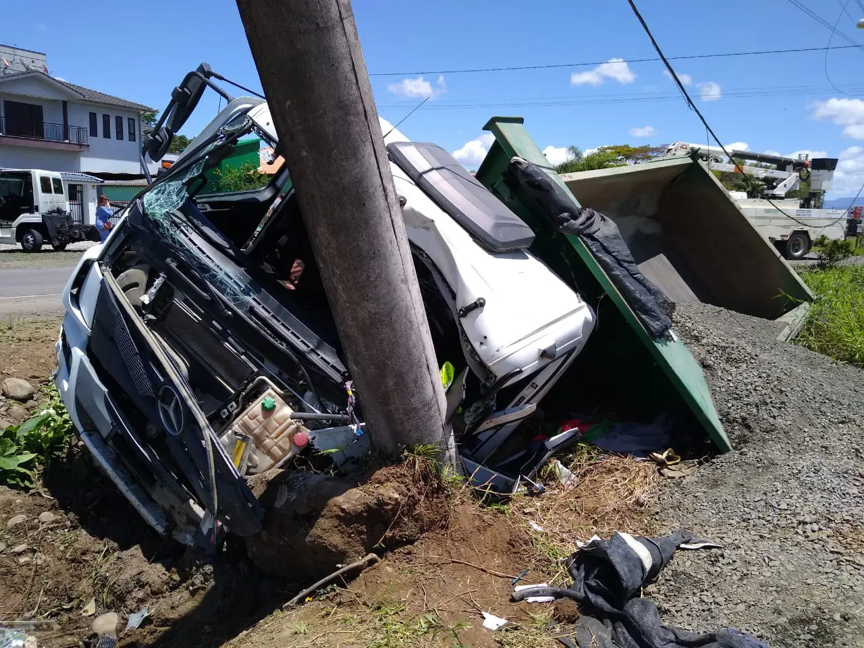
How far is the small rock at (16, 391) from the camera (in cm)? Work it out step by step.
Edges: (2, 389), (34, 389)
True span ~ 23.8 cm
Apparent span = 34 - 2 = 32 px
Focal length ~ 710 px
Depth = focal length * true span / apparent span = 710 * 23.8 / 32 = 528.1 cm
